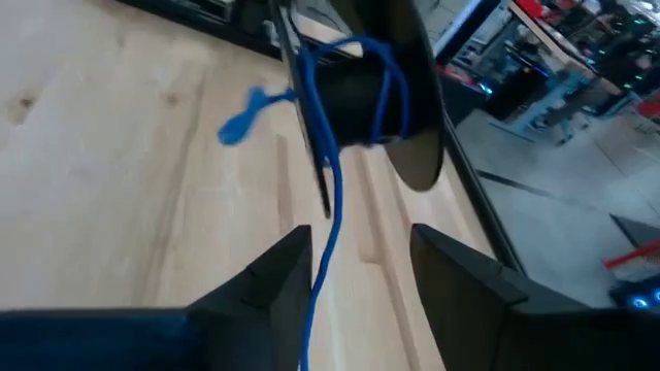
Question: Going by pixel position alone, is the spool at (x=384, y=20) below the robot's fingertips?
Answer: no

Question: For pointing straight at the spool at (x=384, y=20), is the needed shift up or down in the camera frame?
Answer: up

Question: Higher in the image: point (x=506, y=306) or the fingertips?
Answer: the fingertips

